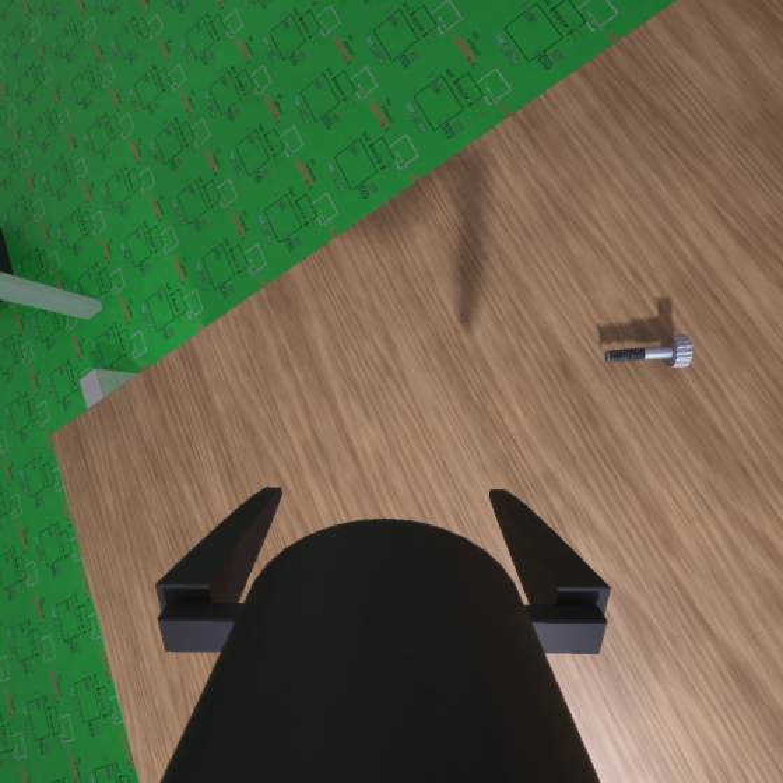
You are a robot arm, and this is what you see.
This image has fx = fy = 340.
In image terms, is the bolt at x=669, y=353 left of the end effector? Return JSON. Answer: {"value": false}
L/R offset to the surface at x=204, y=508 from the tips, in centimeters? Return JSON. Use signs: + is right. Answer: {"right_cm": -16.1}
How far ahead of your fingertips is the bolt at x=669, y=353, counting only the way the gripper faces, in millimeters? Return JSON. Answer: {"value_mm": 43}
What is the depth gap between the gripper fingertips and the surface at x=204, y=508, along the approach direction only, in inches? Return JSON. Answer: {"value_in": 4.4}
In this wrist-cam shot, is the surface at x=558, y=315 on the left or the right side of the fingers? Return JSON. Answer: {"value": "right"}
